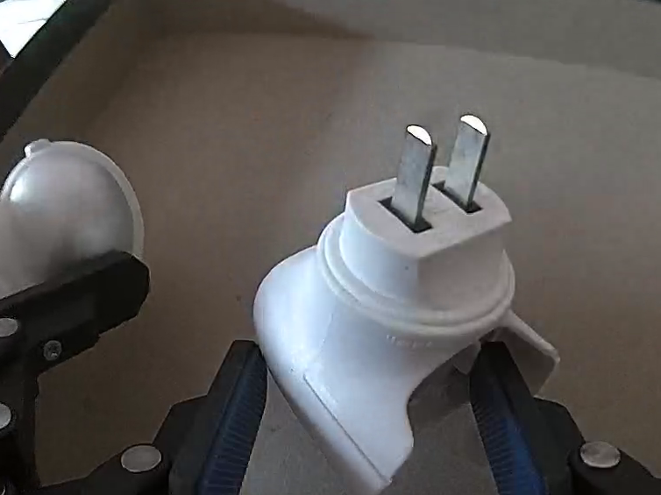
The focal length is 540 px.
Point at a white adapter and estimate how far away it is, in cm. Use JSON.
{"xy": [397, 290], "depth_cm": 8.4}
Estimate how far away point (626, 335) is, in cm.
13.3
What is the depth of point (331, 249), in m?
0.094
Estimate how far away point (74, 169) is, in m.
0.117
